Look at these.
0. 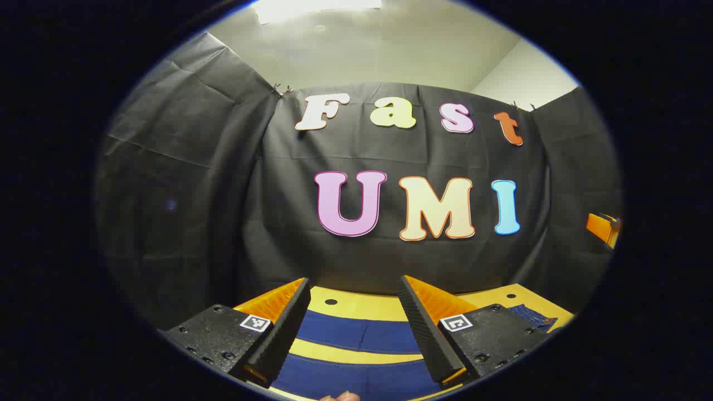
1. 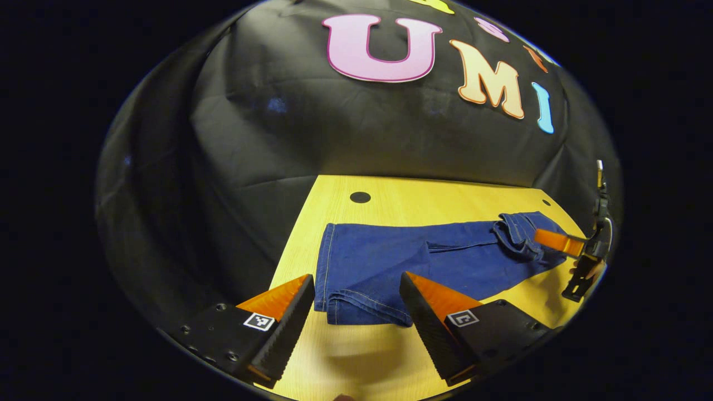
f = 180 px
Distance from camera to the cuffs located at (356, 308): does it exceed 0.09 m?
yes

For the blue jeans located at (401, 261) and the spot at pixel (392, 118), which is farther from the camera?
spot at pixel (392, 118)

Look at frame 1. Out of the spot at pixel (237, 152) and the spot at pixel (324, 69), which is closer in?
spot at pixel (324, 69)

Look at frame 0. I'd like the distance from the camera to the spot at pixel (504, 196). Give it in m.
0.594

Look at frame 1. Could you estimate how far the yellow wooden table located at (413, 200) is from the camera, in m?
0.464

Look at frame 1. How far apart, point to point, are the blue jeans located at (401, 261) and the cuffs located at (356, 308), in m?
0.119

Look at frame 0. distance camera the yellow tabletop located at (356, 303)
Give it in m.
0.661

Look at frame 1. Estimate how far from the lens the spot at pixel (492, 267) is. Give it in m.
0.237

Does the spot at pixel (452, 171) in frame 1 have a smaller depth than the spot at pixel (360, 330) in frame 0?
no

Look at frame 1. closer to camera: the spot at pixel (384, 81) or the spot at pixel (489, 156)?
spot at pixel (384, 81)

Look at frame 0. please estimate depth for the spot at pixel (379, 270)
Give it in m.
0.698

